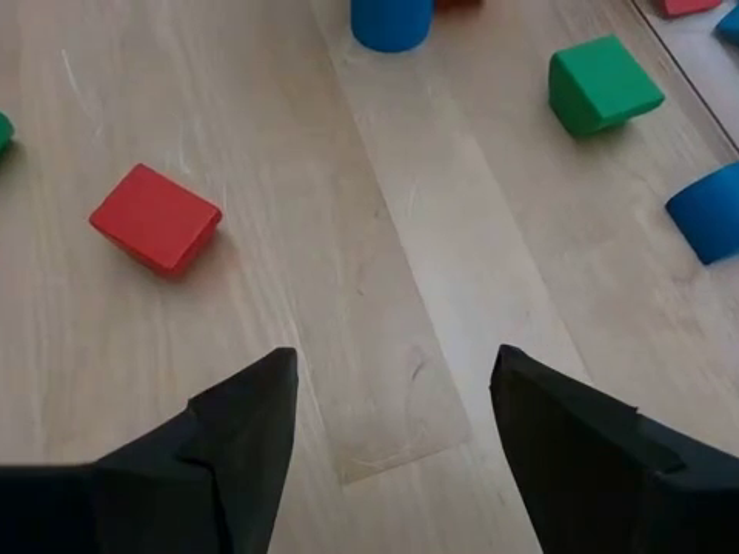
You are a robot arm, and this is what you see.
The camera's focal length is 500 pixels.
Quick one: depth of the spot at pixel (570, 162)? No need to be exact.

8 in

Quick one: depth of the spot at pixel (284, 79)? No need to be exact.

9 in

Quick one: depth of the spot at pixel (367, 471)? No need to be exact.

6 in

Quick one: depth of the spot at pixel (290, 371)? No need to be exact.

4 in

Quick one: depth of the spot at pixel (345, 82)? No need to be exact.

9 in

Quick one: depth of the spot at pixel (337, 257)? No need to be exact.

8 in

